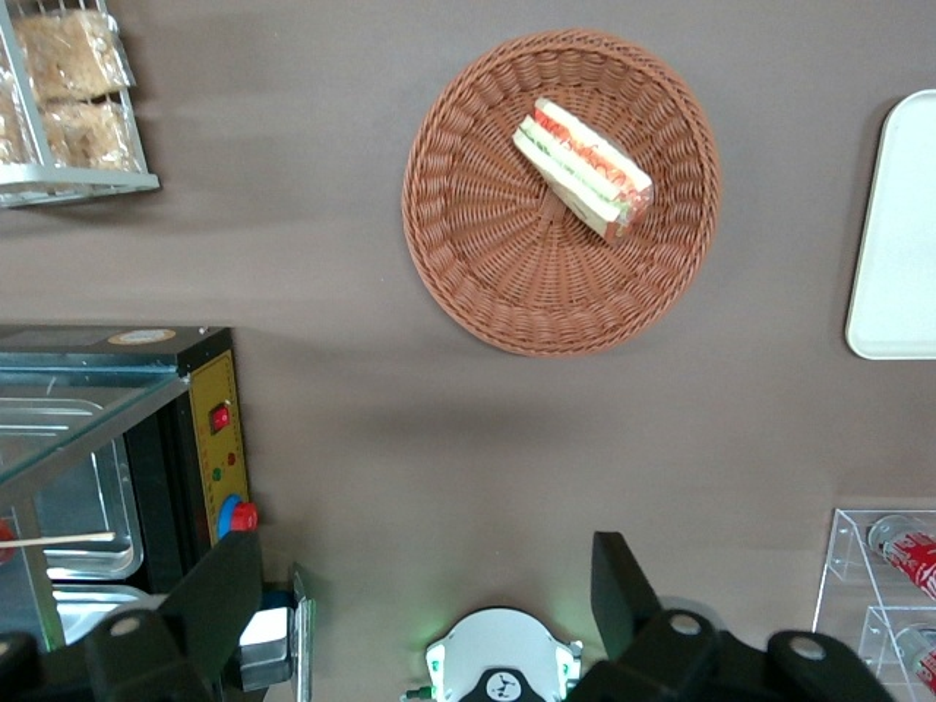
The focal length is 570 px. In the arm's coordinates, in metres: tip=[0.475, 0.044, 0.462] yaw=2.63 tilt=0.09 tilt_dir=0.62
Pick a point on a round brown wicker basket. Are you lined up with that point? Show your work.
Round brown wicker basket: at (483, 278)
Going straight down, the gripper lands at: (472, 308)
Error right in the picture: about 0.011 m
Error up in the picture: about 0.028 m
Picture right, in the arm's axes = (cos(yaw), sin(yaw)) = (cos(2.63), sin(2.63)) = (-0.872, 0.490)
Picture up, in the arm's axes = (-sin(yaw), cos(yaw)) = (-0.490, -0.872)
Move = error right * picture right + error up * picture up = 0.011 * (-0.872, 0.490) + 0.028 * (-0.490, -0.872) = (-0.023, -0.019) m
New position = tip + move = (0.475, 0.044) + (-0.023, -0.019) = (0.452, 0.025) m
Distance to move = sqrt((-0.023)^2 + (-0.019)^2) = 0.030 m
Lined up (within 0.02 m)? 0.030 >= 0.02, so no
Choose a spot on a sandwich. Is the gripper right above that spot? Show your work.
Sandwich: at (584, 168)
Going straight down, the gripper lands at: (472, 308)
Error right in the picture: about 0.098 m
Error up in the picture: about 0.128 m
Picture right, in the arm's axes = (cos(yaw), sin(yaw)) = (cos(2.63), sin(2.63)) = (-0.872, 0.490)
Picture up, in the arm's axes = (-sin(yaw), cos(yaw)) = (-0.490, -0.872)
Move = error right * picture right + error up * picture up = 0.098 * (-0.872, 0.490) + 0.128 * (-0.490, -0.872) = (-0.148, -0.064) m
New position = tip + move = (0.475, 0.044) + (-0.148, -0.064) = (0.327, -0.020) m
Distance to move = sqrt((-0.148)^2 + (-0.064)^2) = 0.161 m
Lined up (within 0.02 m)? 0.161 >= 0.02, so no
